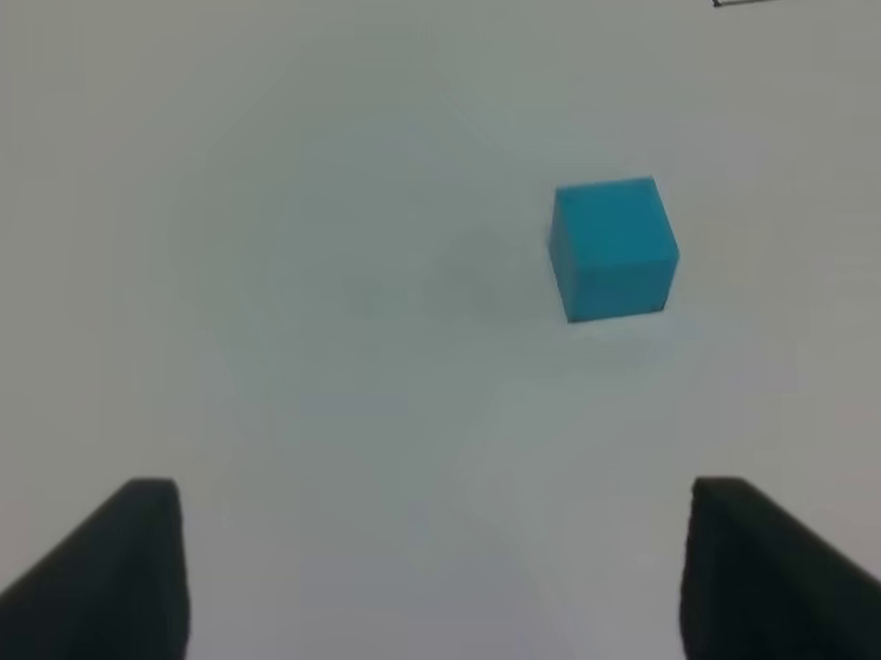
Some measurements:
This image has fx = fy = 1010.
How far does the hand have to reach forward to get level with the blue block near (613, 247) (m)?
0.261 m.

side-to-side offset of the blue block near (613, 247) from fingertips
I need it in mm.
Right by 74 mm.

